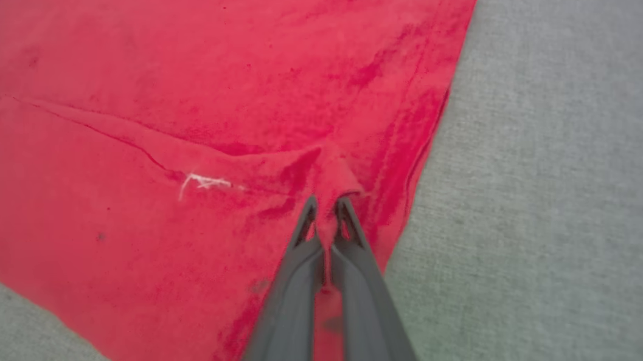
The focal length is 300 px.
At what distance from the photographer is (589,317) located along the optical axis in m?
0.107

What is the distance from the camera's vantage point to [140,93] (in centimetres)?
16.0

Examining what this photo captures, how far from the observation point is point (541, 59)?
0.499 ft

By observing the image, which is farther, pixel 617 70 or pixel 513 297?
pixel 617 70

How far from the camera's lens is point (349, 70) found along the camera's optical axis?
0.494 feet

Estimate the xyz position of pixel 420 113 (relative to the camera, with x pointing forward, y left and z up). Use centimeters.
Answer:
(13.8, -4.5, 3.1)

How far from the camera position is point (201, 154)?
0.139 metres

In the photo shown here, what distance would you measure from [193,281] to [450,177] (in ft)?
0.385

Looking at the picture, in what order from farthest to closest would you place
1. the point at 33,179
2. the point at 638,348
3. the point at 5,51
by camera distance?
the point at 5,51 > the point at 33,179 > the point at 638,348

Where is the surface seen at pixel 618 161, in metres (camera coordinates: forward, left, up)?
(0.128, -0.134, 0.009)

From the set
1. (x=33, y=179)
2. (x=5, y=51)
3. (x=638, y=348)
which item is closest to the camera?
(x=638, y=348)

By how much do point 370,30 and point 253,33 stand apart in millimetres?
64

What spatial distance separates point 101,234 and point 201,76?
3.58 inches

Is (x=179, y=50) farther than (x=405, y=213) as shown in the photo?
Yes

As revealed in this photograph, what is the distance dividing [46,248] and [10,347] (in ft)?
0.150

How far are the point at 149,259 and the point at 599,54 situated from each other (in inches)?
9.61

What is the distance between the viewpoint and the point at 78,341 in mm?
122

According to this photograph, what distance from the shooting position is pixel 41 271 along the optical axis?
5.11 inches

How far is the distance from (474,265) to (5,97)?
0.264 meters

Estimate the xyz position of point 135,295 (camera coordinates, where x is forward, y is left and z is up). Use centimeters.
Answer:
(12.2, 7.7, -4.7)

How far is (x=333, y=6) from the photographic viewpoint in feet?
0.561

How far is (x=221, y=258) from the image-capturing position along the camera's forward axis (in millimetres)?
123
